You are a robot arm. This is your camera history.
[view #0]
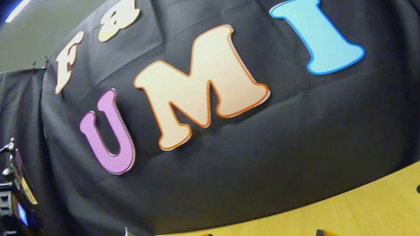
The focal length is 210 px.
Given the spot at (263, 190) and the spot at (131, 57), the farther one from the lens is the spot at (131, 57).
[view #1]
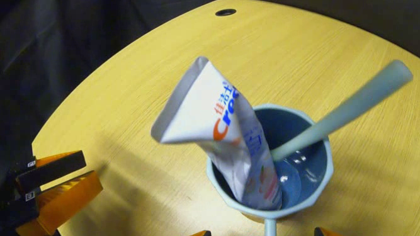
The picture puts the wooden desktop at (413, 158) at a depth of 132 mm.
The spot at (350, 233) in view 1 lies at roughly 118 mm from the camera.
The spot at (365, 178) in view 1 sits 143 mm from the camera.
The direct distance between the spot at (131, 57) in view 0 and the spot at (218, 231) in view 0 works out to 708 mm.
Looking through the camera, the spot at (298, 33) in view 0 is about 446 mm away.
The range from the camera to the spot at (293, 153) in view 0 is 440 mm.
